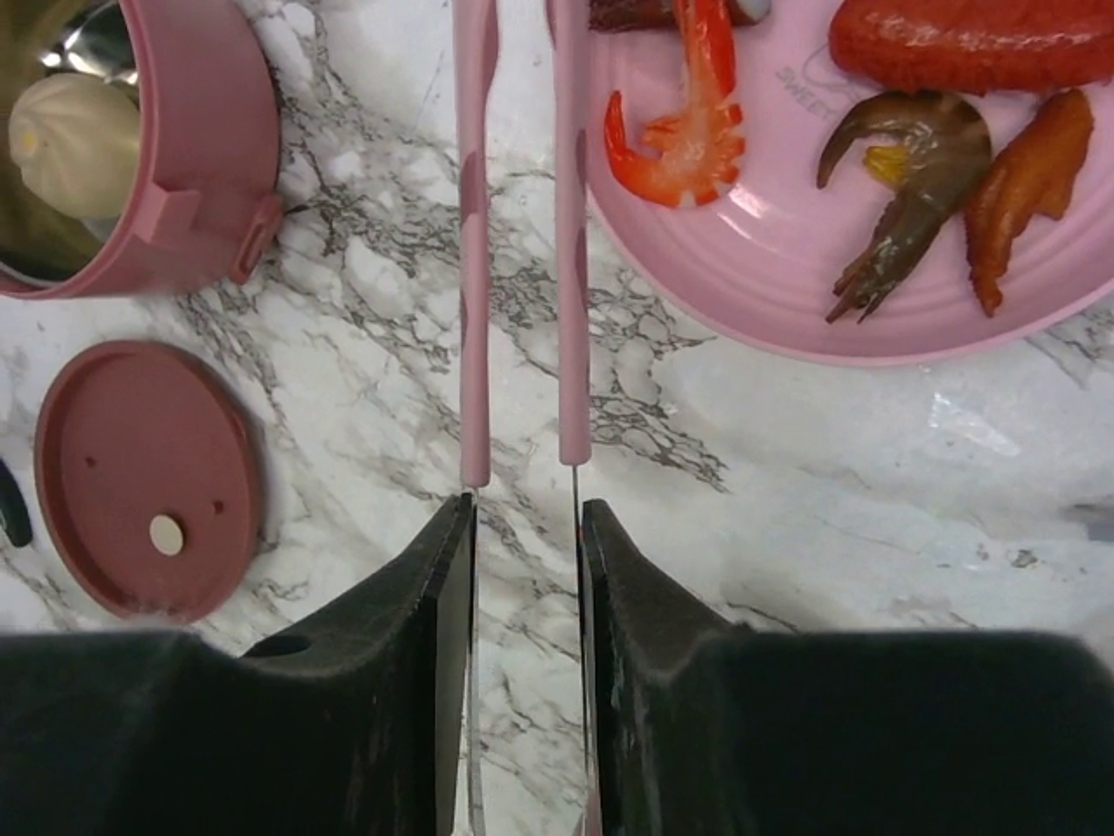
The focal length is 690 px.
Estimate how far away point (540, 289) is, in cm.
26.8
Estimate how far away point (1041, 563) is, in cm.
23.2
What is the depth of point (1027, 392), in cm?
22.3
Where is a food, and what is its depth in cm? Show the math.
Location: (1031, 178)
Edges: (990, 172), (1057, 220)
Size in pixels = √((1057 - 990)² + (220 - 172)²) = 82 px
Physical size ≈ 2.5 cm
Depth = focal length · physical size / size in pixels = 690 · 2.5 / 82 = 21.0 cm
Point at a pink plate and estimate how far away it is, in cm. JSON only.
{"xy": [752, 262], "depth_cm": 23.7}
